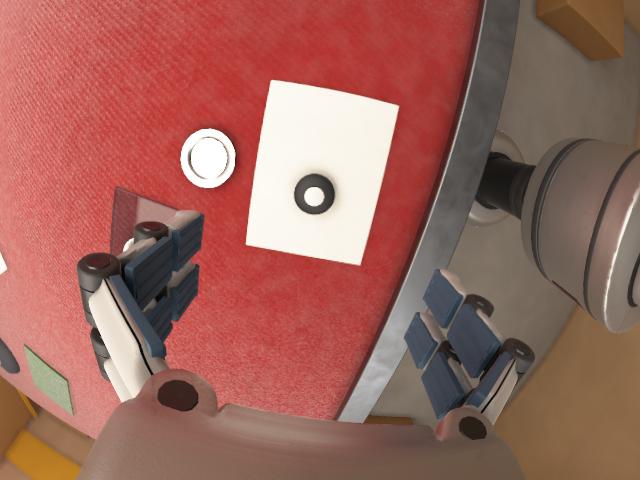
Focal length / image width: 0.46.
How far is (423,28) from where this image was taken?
0.395 m

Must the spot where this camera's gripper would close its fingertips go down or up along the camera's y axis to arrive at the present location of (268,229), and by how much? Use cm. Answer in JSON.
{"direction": "up", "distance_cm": 4.1}

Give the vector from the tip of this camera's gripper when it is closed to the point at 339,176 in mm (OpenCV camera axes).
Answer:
(36, -131, 342)

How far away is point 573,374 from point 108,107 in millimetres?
2689

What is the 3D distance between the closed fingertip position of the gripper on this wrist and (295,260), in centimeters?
40.3

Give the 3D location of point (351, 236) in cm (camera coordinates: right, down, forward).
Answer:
(5.7, -0.6, 52.7)

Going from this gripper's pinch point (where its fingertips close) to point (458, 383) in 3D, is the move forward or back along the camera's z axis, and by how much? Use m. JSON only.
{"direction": "back", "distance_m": 0.044}

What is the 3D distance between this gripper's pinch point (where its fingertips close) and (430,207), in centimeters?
40.1

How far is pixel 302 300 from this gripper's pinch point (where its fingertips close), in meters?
0.444

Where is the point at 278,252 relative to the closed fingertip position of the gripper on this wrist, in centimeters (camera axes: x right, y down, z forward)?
(-7.5, 0.1, 39.5)

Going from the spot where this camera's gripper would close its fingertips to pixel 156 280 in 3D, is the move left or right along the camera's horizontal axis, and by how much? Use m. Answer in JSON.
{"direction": "left", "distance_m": 0.056}

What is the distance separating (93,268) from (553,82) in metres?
1.835

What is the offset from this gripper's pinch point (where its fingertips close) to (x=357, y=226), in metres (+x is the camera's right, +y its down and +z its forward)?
(0.071, -0.047, 0.373)

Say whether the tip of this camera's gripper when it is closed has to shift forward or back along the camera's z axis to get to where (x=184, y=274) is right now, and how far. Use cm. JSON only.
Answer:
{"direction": "back", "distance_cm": 1.8}

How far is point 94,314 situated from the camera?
62 millimetres

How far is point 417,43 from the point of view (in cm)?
40.7

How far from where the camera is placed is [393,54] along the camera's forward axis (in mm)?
416

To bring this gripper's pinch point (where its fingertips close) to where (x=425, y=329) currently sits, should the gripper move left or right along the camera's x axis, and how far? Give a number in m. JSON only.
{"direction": "right", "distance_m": 0.058}

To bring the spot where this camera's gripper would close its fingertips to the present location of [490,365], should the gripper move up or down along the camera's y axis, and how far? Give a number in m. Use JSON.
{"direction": "down", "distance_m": 0.026}

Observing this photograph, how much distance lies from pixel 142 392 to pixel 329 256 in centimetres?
50.2
